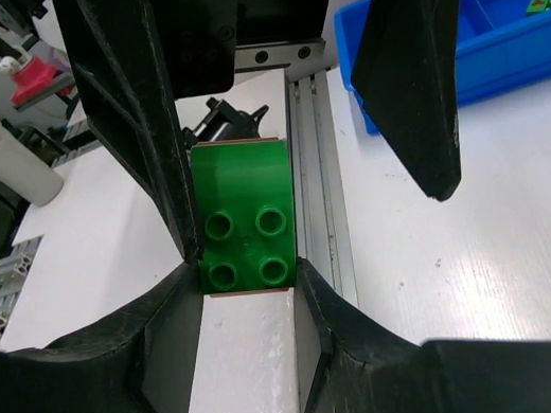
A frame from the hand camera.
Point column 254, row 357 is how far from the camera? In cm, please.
42.3 cm
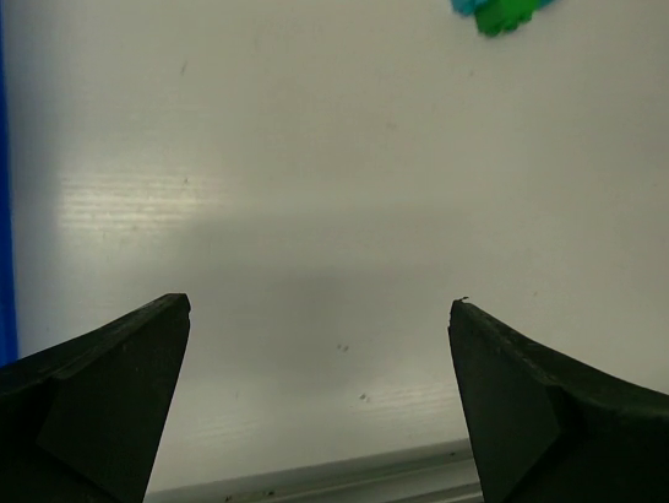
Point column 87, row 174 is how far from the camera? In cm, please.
29.1 cm
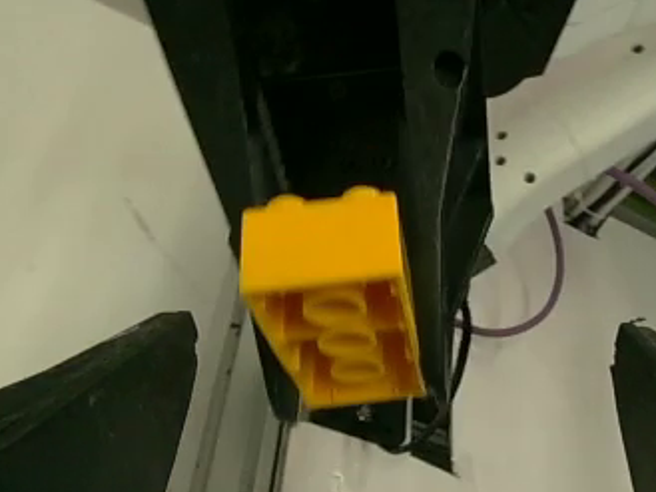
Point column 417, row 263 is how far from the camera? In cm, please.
18.5 cm
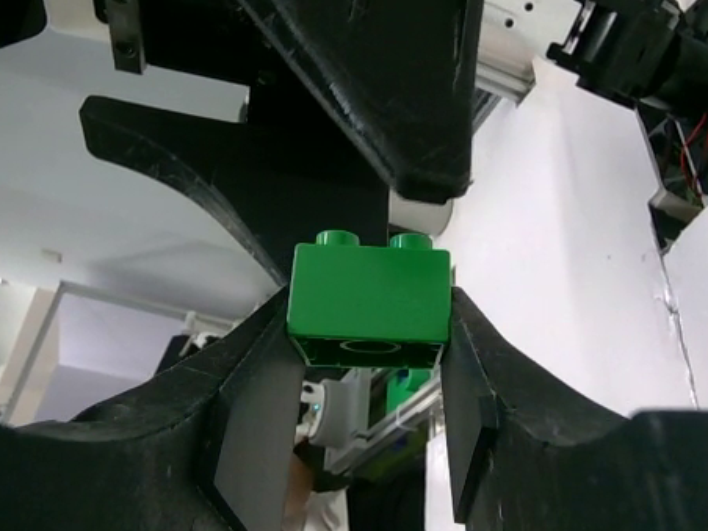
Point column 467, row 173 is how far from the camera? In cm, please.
9.8 cm
